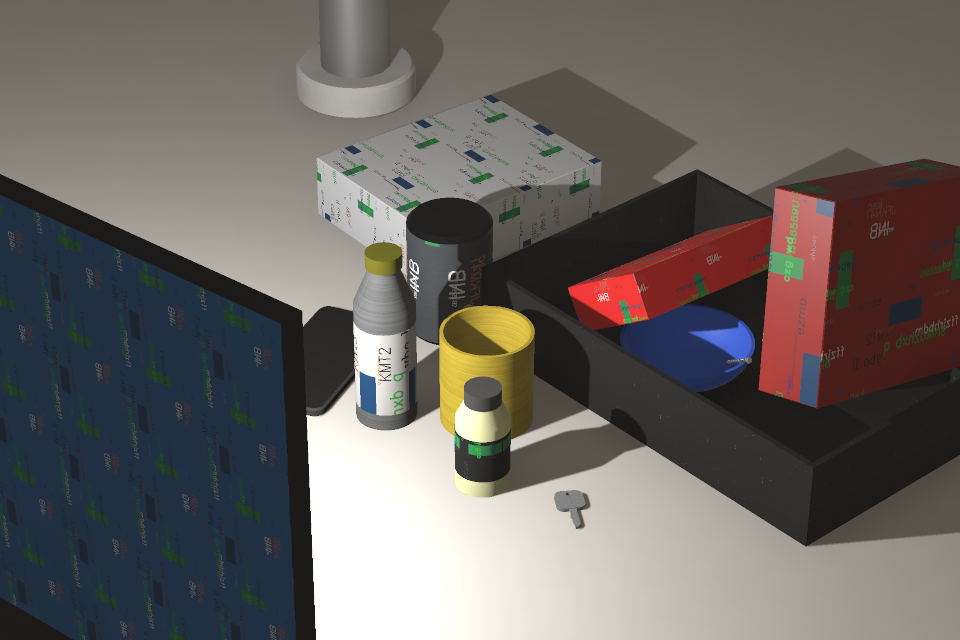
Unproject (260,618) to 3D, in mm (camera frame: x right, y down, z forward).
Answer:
(-134, 182, 1519)

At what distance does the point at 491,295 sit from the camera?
2120mm

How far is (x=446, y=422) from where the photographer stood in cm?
204.1

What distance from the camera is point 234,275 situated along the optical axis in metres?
2.25

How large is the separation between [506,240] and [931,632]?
2.015 feet

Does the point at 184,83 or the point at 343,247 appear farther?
the point at 184,83

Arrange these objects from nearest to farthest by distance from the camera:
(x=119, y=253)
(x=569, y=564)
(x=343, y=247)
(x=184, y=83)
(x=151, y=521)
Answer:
(x=119, y=253)
(x=151, y=521)
(x=569, y=564)
(x=343, y=247)
(x=184, y=83)

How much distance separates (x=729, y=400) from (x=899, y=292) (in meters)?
0.20

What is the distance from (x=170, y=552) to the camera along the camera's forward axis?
1.55 meters

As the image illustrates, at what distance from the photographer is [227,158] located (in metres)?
2.43

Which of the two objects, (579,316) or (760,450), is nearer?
(760,450)

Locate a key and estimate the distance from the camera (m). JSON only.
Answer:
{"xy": [570, 504], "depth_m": 1.956}

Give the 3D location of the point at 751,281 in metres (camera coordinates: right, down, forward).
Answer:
(0.244, -0.035, 2.235)

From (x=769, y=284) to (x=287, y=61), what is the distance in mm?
842

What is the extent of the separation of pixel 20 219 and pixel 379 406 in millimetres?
584

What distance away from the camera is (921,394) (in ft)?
6.84

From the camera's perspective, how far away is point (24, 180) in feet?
7.84

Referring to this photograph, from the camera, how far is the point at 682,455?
6.548 feet
